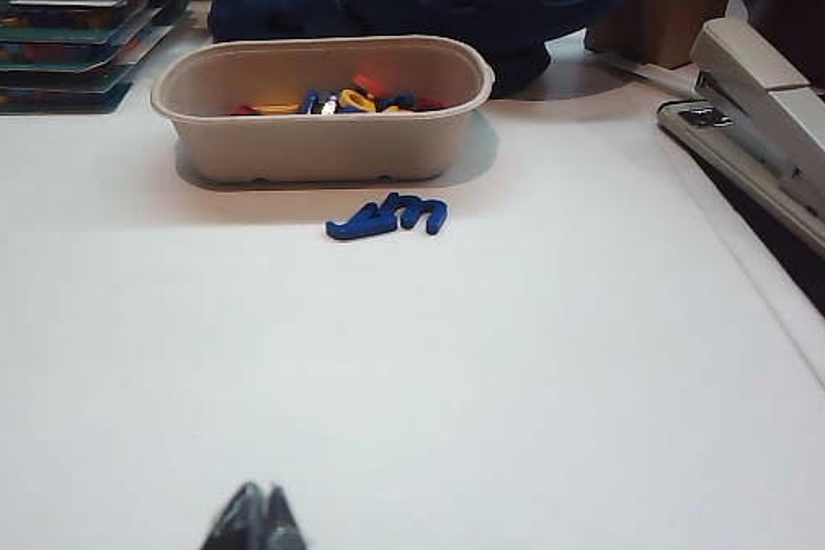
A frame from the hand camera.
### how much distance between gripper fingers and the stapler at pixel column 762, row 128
about 0.374 meters

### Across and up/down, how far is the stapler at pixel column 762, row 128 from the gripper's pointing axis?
right 0.222 meters and down 0.079 meters

